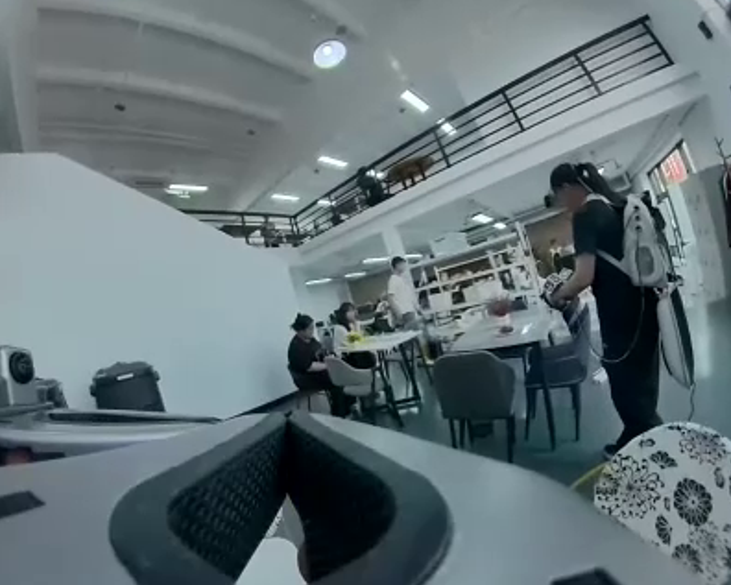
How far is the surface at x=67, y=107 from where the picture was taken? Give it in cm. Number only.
271.6
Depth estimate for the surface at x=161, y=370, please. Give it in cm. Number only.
230.2
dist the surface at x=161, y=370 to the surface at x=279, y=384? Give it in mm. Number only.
1637
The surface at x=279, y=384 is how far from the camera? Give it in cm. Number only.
358.9
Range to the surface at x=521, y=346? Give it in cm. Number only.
163.3
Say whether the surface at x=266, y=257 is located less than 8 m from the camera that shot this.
yes
